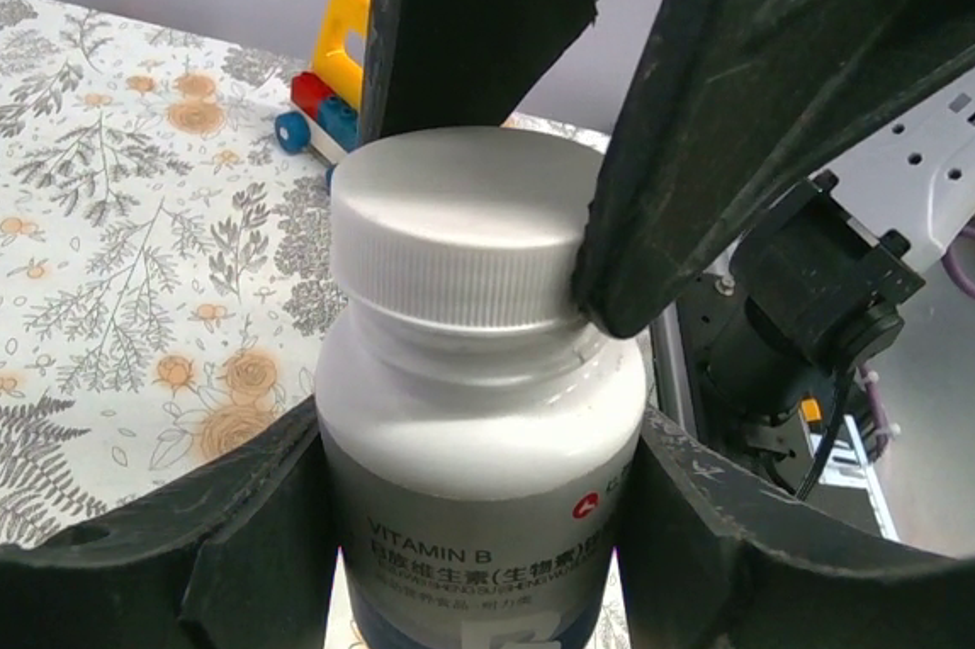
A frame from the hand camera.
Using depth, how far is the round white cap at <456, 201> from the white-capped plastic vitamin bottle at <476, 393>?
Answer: 0.9in
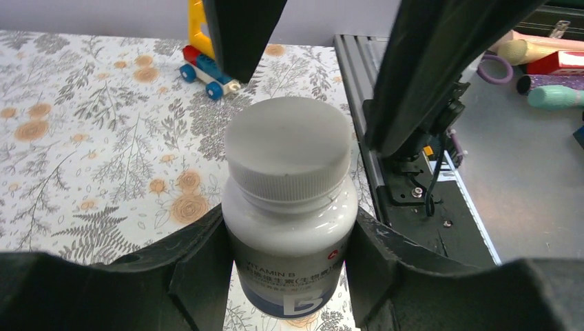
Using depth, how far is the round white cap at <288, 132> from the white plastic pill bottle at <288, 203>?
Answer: 0.8in
